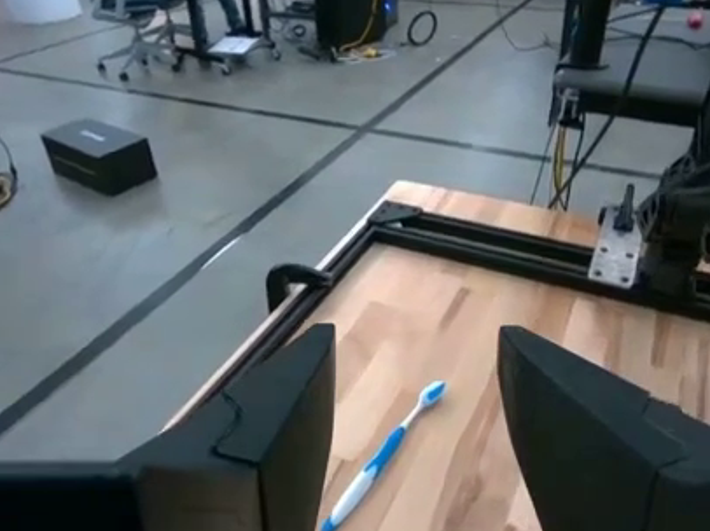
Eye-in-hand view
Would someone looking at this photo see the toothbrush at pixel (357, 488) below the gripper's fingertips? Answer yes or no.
Yes.
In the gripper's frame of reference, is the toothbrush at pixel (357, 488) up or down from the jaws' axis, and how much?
Down 11.4 in.
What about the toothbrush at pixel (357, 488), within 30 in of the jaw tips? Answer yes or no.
Yes.
